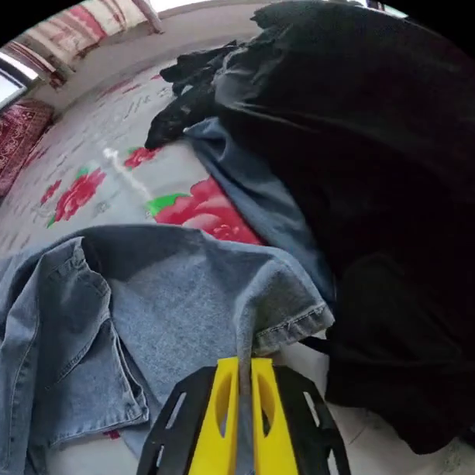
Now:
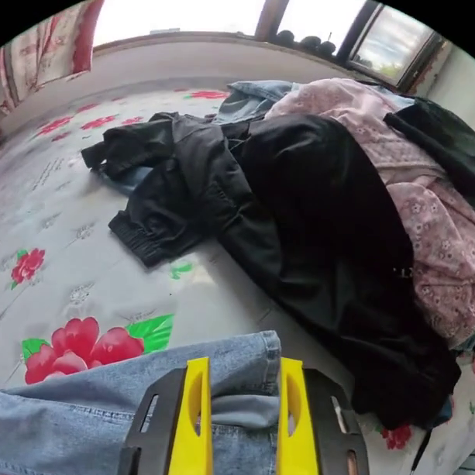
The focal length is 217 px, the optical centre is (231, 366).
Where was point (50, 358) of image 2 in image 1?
[189, 207]
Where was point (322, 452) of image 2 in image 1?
on the gripper
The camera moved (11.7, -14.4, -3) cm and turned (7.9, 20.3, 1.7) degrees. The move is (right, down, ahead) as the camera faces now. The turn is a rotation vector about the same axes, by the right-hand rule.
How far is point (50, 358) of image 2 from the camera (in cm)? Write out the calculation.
Match in image 1: (189, 207)
Lens distortion: too large to triangulate
Depth by eye ≈ 23.5 cm
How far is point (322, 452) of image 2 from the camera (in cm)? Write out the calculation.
Match in image 1: it moves with the camera, so can't triangulate
Depth by eye ≈ 6.8 cm
